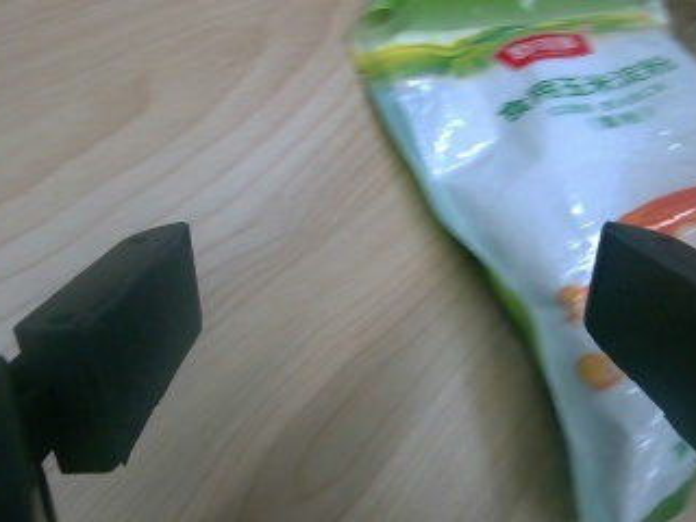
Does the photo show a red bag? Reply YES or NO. NO.
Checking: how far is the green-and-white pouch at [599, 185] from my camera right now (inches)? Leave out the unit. 5.8
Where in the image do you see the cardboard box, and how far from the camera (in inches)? Cardboard box not found.
